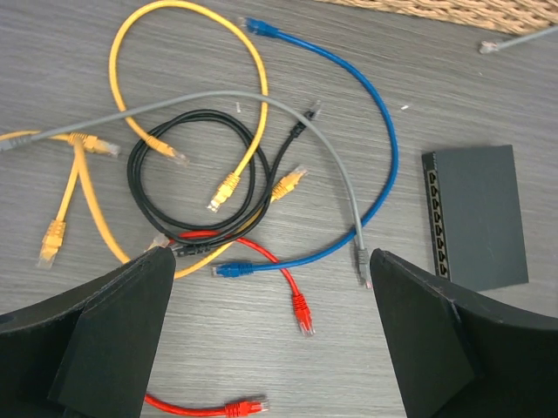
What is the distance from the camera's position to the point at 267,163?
349 millimetres

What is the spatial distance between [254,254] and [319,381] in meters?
0.15

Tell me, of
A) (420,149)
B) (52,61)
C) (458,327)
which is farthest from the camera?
(420,149)

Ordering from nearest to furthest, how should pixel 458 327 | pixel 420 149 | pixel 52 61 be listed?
1. pixel 458 327
2. pixel 52 61
3. pixel 420 149

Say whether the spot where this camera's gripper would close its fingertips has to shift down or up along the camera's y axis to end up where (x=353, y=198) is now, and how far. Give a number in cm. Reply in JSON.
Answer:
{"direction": "up", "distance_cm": 3.2}

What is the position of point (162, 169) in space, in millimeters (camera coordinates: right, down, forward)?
(-115, -41, 334)

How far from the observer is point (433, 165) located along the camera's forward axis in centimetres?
36.6

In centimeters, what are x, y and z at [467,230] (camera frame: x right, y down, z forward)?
(20.3, 2.1, 36.7)

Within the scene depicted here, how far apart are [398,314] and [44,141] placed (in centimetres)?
34.2

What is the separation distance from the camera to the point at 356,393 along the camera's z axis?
1.198 ft

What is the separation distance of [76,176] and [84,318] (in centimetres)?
28.4

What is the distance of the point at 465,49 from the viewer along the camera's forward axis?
1.320ft

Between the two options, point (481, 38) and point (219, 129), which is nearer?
point (219, 129)

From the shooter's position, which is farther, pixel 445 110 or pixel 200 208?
pixel 445 110

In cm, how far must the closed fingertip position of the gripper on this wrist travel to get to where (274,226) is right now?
20.4

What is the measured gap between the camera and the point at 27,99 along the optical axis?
1.028 ft

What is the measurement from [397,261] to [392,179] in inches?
10.71

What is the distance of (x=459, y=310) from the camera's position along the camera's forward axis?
0.259 feet

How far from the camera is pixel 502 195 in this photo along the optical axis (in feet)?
1.24

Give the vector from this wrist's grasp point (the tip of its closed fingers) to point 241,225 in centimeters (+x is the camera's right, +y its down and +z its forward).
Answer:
(-3.4, -0.5, 18.0)

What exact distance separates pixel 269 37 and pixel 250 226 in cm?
20.0

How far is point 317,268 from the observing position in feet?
1.18

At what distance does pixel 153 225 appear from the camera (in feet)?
1.04

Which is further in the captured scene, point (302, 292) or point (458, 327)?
point (302, 292)

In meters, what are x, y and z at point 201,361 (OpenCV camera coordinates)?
(-0.077, 0.149, 0.336)

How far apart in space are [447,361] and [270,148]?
0.965ft

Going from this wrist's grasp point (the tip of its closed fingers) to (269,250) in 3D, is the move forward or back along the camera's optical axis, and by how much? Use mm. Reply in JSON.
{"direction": "forward", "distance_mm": 202}
